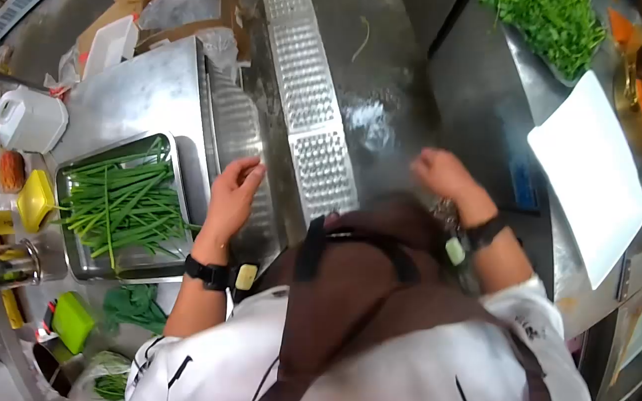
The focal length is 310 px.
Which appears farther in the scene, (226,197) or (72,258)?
(72,258)

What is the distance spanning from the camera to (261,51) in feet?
4.392

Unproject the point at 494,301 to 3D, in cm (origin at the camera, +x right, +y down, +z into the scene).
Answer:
(21.9, 13.7, 33.2)

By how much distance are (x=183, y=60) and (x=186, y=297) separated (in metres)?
0.495

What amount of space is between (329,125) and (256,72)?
17.22 inches

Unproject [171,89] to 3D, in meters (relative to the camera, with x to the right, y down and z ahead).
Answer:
(-0.318, -0.227, 0.562)

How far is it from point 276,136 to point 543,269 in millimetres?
1156

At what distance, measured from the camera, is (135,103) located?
56.2 cm

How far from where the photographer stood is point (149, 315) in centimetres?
57.3

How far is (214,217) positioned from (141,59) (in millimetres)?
490

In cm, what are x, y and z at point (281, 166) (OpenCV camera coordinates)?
(-17.6, -14.9, 134.0)

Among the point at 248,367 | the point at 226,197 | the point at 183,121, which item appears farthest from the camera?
the point at 183,121

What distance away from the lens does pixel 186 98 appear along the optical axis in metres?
0.559

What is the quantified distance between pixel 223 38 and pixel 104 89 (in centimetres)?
52.2

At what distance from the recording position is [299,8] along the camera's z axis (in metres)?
1.332

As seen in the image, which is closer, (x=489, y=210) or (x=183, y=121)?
(x=489, y=210)

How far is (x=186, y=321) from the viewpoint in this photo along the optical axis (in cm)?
36.5

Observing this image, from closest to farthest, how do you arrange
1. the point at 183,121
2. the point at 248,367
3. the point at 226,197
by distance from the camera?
1. the point at 248,367
2. the point at 226,197
3. the point at 183,121

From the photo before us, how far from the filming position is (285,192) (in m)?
1.338

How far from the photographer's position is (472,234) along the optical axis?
0.419 meters

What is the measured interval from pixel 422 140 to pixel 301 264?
1159 mm

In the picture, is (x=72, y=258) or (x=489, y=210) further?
(x=72, y=258)

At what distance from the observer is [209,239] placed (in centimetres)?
37.7
